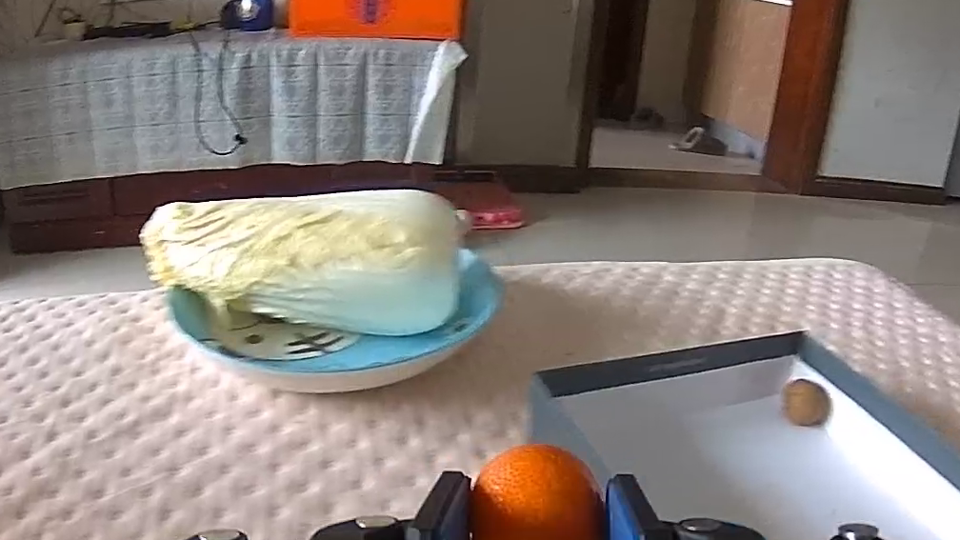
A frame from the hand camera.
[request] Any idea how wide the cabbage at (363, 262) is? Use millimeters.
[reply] 73 millimeters
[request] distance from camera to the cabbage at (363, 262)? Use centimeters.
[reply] 38.5 centimeters
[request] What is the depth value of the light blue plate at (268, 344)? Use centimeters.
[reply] 40.8 centimeters
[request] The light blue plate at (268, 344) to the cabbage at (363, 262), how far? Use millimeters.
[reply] 84 millimeters
